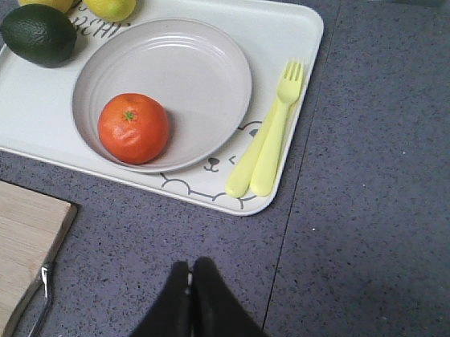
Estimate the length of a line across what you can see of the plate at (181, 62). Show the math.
Real size ≈ 20.4 cm
Edges: (101, 156), (224, 33)
Size in pixels = sqrt((224 - 101)^2 + (156 - 33)^2) = 174 px
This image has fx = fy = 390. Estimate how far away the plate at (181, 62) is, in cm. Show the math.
Depth = focal length * real size / size in pixels = 390 * 20.4 / 174 = 45.7 cm
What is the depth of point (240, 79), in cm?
45.2
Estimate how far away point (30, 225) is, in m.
0.397
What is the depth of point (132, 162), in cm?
40.1
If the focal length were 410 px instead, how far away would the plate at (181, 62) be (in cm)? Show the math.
Depth = focal length * real size / size in pixels = 410 * 20.4 / 174 = 48.1 cm
